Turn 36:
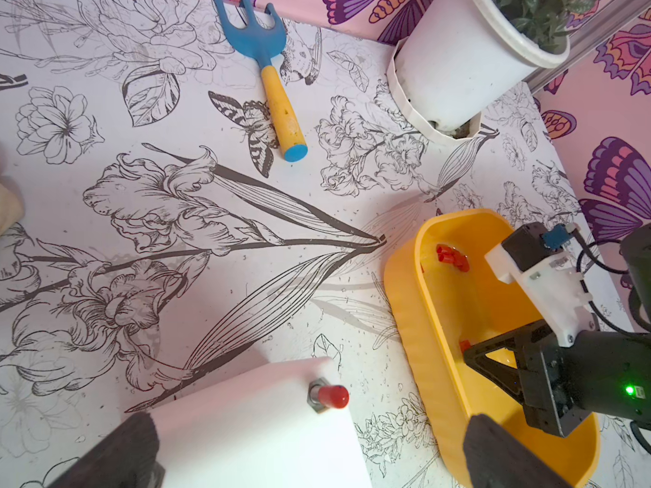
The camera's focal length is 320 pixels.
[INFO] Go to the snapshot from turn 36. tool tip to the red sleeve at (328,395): 4.9 centimetres
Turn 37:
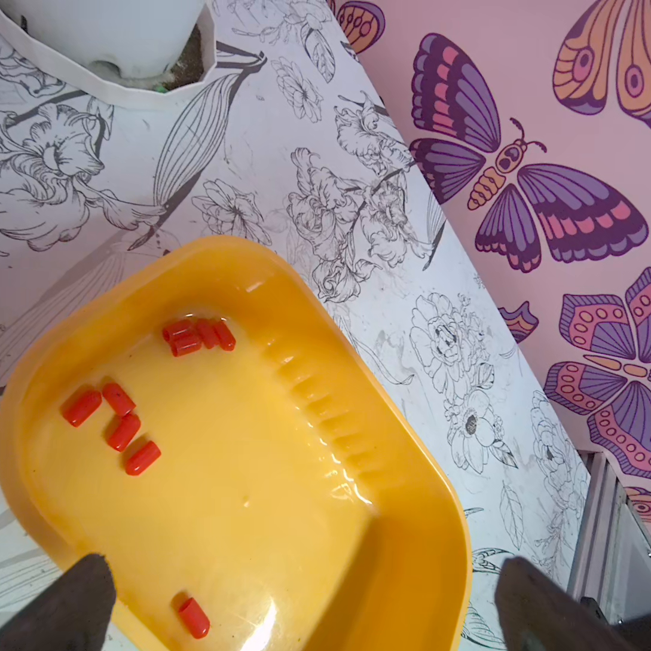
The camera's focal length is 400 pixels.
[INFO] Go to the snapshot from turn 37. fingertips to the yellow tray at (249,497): 15.5 centimetres
